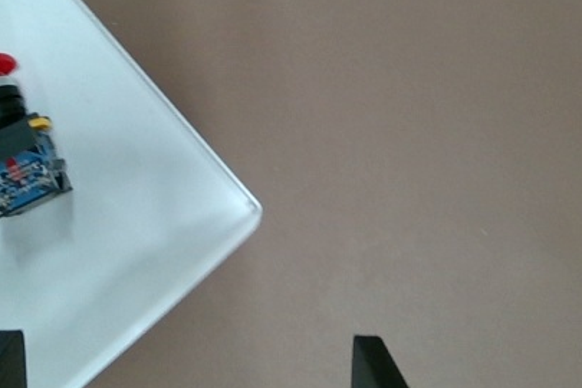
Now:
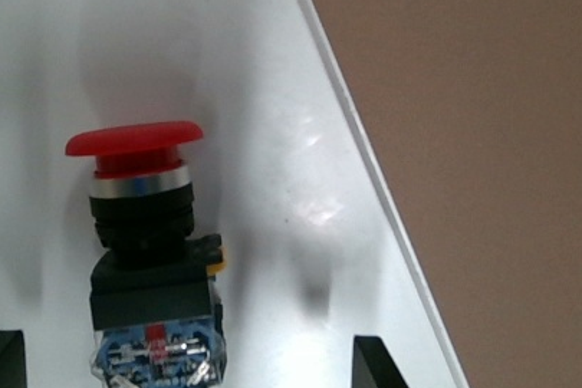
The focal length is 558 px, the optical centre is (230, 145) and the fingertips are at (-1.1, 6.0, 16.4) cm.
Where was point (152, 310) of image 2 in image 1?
[6, 150]
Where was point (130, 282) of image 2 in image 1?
out of view
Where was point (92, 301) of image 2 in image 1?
out of view
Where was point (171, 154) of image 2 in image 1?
out of view
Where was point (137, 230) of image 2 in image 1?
out of view
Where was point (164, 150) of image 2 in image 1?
out of view
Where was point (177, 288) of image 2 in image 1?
[16, 133]
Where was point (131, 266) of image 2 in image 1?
out of view
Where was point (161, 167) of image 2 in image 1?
out of view
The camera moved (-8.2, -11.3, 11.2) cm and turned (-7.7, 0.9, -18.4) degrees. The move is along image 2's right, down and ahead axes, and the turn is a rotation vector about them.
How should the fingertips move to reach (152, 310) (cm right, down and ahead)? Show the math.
Same point in image 1: (6, 150)
Lens distortion: small
Corrected for the turn = (6, 150) rotated by (7.7, -0.9, 18.4) degrees = (14, 1)
Shift in y = 1 - 310 = -309 px
Pixels from centre = 1 - 145 = -144 px
Depth = (focal length · move down - pixels from centre · move ahead) / shift = (558 · (-11.3) - (-144) · 11.2) / (-309) = (-6305.4 - (-1612.8)) / (-309) = -4692.6 / (-309) = 15.2 cm
Right of the camera = (x - centre x) · depth / focal length = (152 - 230) · 15.2 / 558 = -2.1 cm
Down from the camera = (y - centre y) · depth / focal length = (310 - 145) · 15.2 / 558 = 4.5 cm
From the fingertips = (right, down, depth) - fingertips = (-2.1, 4.5, 15.2) - (-1.1, 6.0, 16.4) = (-1.0, -1.5, -1.2) cm
Would closing now pinch that exact spot? maybe
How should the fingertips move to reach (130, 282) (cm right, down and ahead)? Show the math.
Same point in image 1: out of view, so can't triangulate
Depth by eye ≈ 15.0 cm
Right of the camera = (x - centre x) · depth / focal length = (130 - 230) · 15.0 / 558 = -2.7 cm
Down from the camera = (y - centre y) · depth / focal length = (282 - 145) · 15.0 / 558 = 3.7 cm
From the fingertips = (right, down, depth) - fingertips = (-2.7, 3.7, 15.0) - (-1.1, 6.0, 16.4) = (-1.6, -2.3, -1.4) cm
Would closing now pinch that exact spot? no
